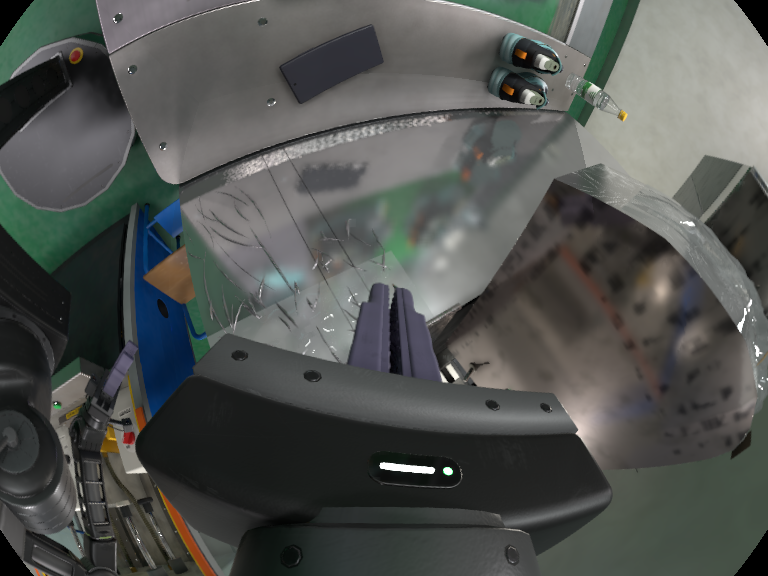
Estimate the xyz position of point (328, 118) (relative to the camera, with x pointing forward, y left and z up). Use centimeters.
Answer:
(38.2, 9.1, 27.7)

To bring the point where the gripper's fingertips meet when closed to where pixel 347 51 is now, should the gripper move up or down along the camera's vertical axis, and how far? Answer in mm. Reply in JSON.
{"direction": "up", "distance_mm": 349}

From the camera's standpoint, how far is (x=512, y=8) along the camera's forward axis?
300 mm

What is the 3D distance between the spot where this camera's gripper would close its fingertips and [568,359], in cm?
16.7

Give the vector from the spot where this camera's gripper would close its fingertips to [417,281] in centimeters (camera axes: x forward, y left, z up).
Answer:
(12.5, -3.5, 1.7)

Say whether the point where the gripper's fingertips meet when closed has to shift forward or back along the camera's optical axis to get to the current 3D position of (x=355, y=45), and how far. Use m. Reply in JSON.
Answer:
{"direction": "forward", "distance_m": 0.098}

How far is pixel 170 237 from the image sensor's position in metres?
1.09

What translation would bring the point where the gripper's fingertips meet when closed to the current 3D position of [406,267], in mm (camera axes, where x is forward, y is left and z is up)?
(131, -23, 33)

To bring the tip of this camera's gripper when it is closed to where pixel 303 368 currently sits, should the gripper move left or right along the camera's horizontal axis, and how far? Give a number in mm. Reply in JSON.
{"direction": "left", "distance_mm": 24}

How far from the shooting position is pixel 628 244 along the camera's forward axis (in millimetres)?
116

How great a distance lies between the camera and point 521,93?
0.41 m

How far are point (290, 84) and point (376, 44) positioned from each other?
14.4 centimetres

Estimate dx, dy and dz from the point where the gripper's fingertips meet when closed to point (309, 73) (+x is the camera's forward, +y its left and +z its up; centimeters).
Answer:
(10.6, 10.8, 31.1)

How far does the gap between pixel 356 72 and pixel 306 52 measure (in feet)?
0.29

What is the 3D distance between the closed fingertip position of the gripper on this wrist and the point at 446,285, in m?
0.15

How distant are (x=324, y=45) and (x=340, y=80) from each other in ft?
0.22

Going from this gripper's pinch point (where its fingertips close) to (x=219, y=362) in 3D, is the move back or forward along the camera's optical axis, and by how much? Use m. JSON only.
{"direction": "back", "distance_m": 0.126}

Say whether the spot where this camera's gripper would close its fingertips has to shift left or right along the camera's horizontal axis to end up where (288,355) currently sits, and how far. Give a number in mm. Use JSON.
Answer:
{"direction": "left", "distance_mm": 29}

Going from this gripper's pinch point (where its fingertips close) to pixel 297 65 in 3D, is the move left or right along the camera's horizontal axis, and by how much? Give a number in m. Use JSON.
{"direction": "left", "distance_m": 0.121}

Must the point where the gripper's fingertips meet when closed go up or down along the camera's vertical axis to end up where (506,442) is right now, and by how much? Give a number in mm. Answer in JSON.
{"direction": "down", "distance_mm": 28}
